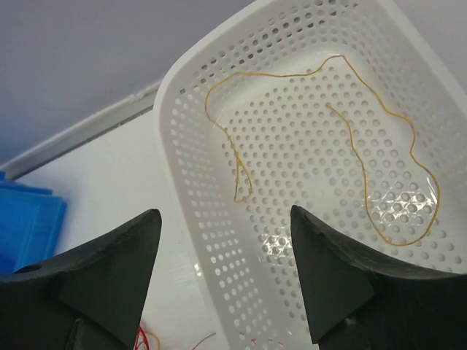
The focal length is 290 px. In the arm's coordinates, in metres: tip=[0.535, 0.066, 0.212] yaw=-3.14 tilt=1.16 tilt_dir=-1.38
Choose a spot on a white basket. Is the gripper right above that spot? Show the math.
White basket: pixel (292, 144)
Spot straight below the gripper: (298, 231)
Error right in the image: about 0.001 m
Error up in the image: about 0.095 m
Image right, in the arm's axes = (cos(yaw), sin(yaw)) = (cos(-3.14), sin(-3.14)) = (-1.000, -0.002)
Image up, in the arm's axes = (-sin(yaw), cos(yaw)) = (0.002, -1.000)
Move = error right * image right + error up * image up = 0.001 * (-1.000, -0.002) + 0.095 * (0.002, -1.000) = (-0.001, -0.095) m
Target = tip + move = (0.535, 0.066) + (-0.001, -0.095) = (0.534, -0.029) m
Distance to move = sqrt((-0.001)^2 + (-0.095)^2) = 0.095 m
Lined up (within 0.02 m)? 0.095 >= 0.02, so no
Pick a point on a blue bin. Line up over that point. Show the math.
Blue bin: pixel (28, 231)
Spot straight below the gripper: (298, 231)
Error right in the image: about -0.365 m
Error up in the image: about 0.007 m
Image right, in the arm's axes = (cos(yaw), sin(yaw)) = (cos(-3.14), sin(-3.14)) = (-1.000, -0.002)
Image up, in the arm's axes = (-sin(yaw), cos(yaw)) = (0.002, -1.000)
Move = error right * image right + error up * image up = -0.365 * (-1.000, -0.002) + 0.007 * (0.002, -1.000) = (0.365, -0.006) m
Target = tip + move = (0.535, 0.066) + (0.365, -0.006) = (0.900, 0.060) m
Distance to move = sqrt(0.365^2 + (-0.006)^2) = 0.365 m
Lined up to begin with (within 0.02 m)? 0.365 >= 0.02, so no
